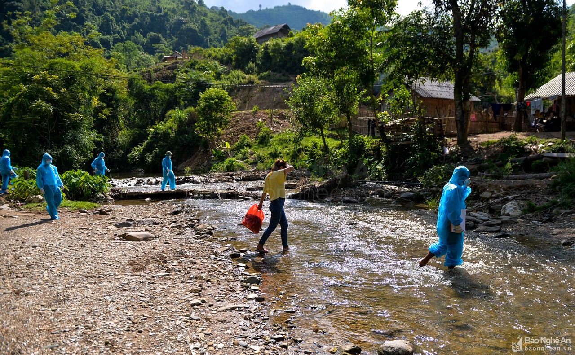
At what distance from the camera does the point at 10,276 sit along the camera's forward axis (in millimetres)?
5918

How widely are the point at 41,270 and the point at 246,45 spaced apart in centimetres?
6210

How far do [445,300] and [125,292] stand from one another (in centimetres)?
468

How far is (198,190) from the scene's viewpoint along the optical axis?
61.5 feet

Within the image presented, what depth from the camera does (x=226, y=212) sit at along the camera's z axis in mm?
14000

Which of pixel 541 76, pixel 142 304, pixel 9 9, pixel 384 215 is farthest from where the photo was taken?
pixel 9 9

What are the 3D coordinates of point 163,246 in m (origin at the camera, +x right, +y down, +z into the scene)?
(-2.75, 1.53, 8.32)

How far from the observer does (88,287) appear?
554 cm

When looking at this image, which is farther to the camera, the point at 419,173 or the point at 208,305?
the point at 419,173

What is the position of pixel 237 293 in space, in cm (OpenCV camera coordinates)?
(-77, 180, 580)

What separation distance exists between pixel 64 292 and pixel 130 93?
4604 cm

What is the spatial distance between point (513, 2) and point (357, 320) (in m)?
21.5

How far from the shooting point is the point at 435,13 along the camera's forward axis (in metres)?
20.4

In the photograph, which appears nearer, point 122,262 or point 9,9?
point 122,262

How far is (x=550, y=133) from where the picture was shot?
20.7 metres

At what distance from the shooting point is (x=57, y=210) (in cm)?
1222

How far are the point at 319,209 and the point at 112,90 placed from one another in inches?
1391

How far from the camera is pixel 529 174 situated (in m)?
14.5

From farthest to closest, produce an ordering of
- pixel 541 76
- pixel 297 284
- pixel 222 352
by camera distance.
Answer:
pixel 541 76
pixel 297 284
pixel 222 352

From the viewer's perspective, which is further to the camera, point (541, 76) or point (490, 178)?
point (541, 76)

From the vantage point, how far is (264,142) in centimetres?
3503

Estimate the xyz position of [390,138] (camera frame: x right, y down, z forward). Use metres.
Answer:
(5.85, -2.24, 21.36)

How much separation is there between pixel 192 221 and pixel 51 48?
29532mm
